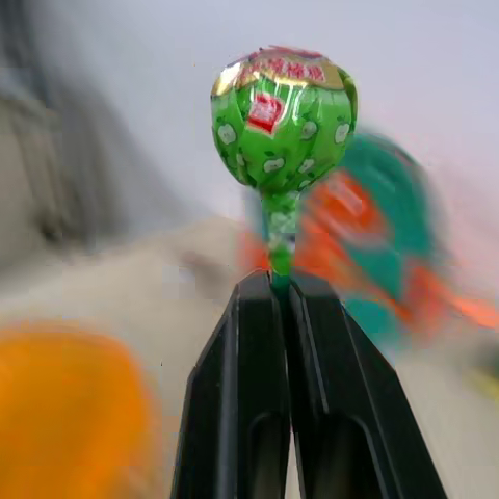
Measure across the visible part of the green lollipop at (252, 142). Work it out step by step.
Real size ≈ 2.7 cm
Opposite edges: (213, 124), (322, 175)
Apparent size = √((322 - 213)² + (175 - 124)²) = 120 px
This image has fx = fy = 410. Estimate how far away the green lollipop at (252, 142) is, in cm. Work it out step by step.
Distance from the camera = focal length × real size / apparent size = 410 × 2.7 / 120 = 9.2 cm
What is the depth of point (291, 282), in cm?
8.7
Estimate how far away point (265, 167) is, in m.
0.09
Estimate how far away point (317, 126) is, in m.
0.09
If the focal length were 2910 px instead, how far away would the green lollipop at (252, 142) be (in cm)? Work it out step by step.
Distance from the camera = focal length × real size / apparent size = 2910 × 2.7 / 120 = 65.5 cm
